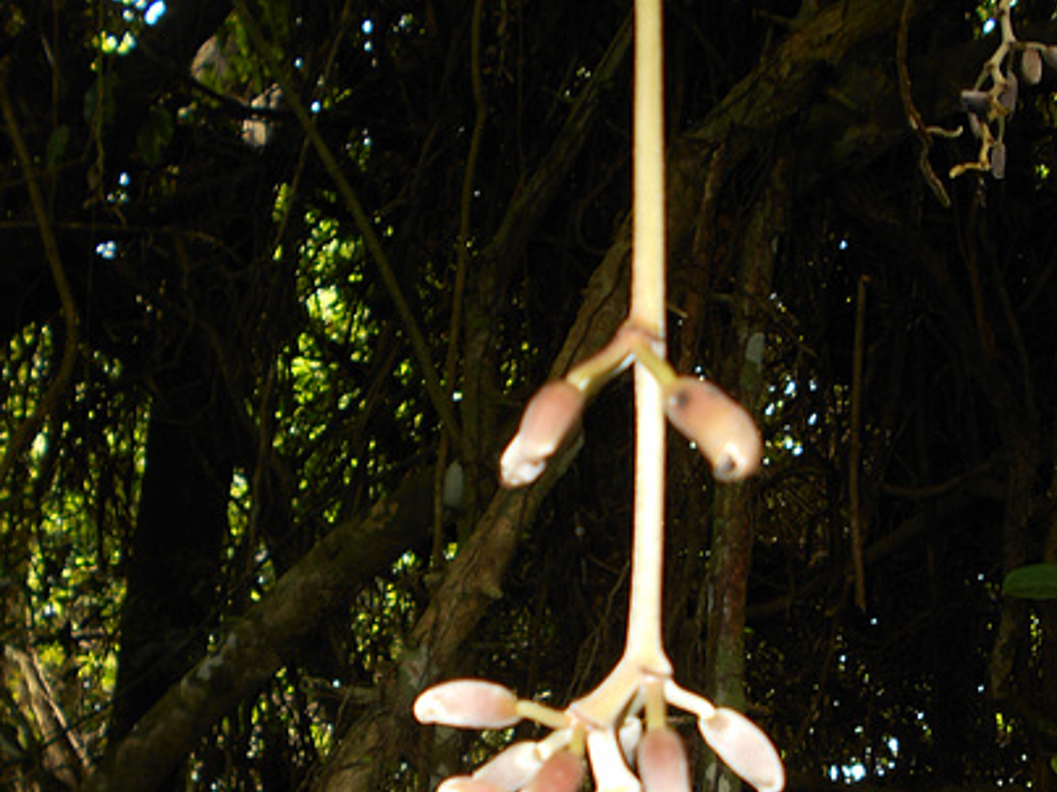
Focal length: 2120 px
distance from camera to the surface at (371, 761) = 1.41 meters
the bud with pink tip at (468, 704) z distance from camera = 0.54 meters
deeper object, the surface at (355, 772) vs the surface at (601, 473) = the surface at (601, 473)
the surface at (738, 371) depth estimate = 1.53 meters
